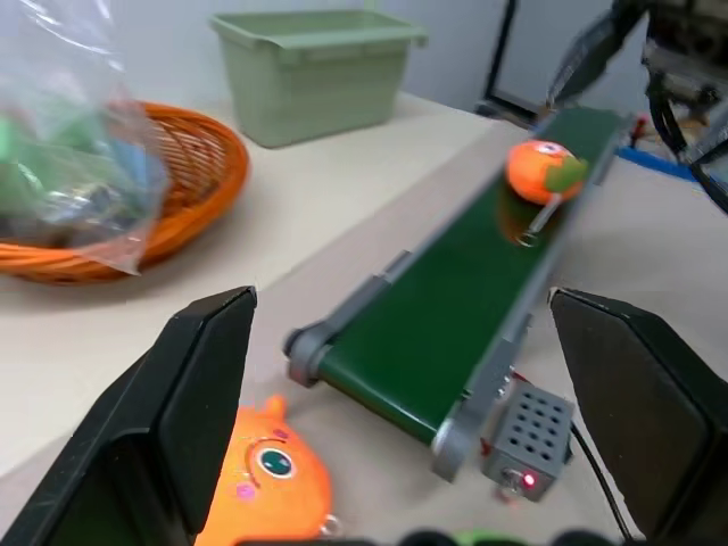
Determine the distance from the belt at (455, 308) to the toy at (545, 171). -> Around 17.2 cm.
The belt at (455, 308) — depth? -> Around 30.2 cm.
Guess how far the toy at (545, 171) is from the lens. -> Around 38.9 cm.
From where this photo was taken, how far away is the spot at (66, 79)? -> Around 32.0 cm.
